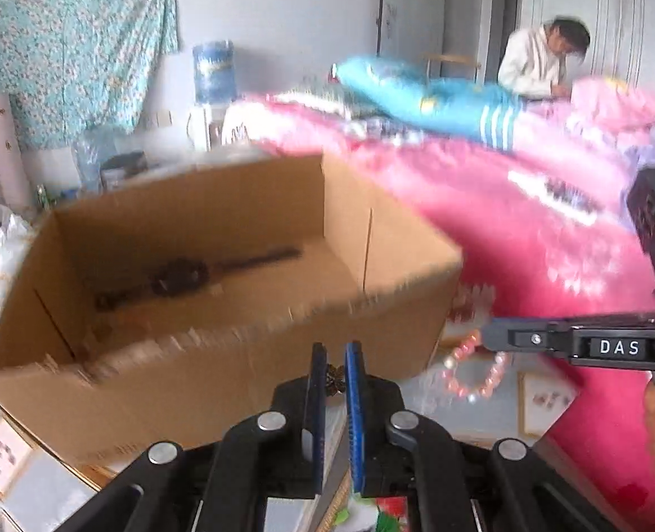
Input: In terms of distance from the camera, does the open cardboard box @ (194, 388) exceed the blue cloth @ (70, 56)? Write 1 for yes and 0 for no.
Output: 0
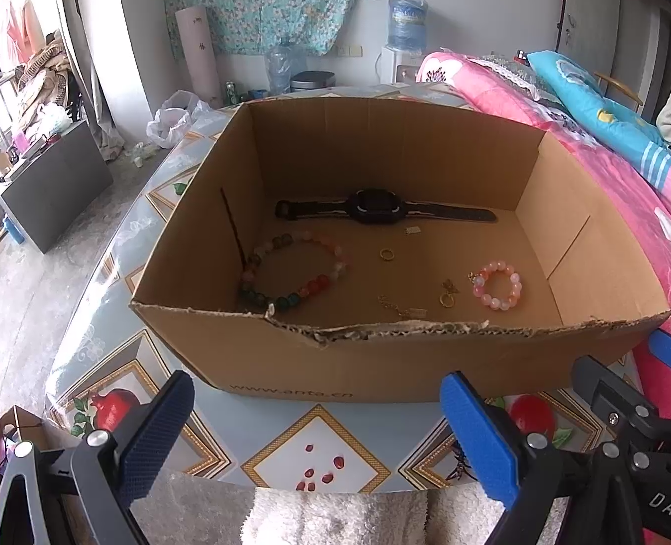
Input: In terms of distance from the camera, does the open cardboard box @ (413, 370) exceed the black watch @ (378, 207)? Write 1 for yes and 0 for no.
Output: 0
